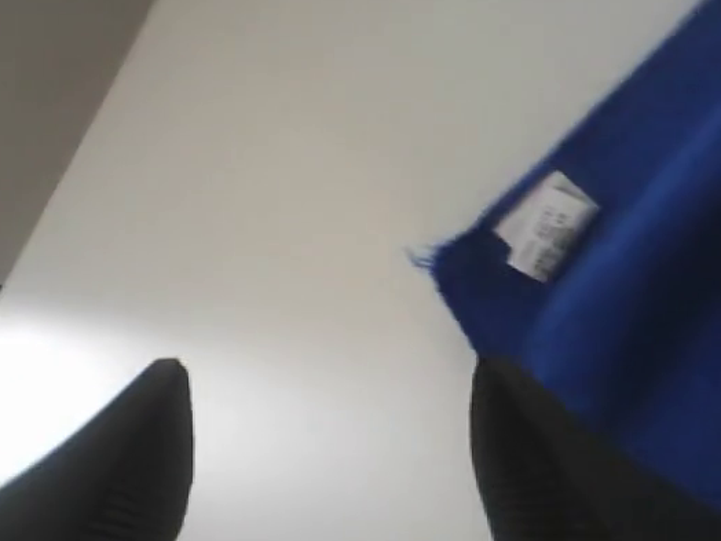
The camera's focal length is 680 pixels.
which farther the towel or the white tag = white tag
the white tag end-to-end length (cm) = 3.0
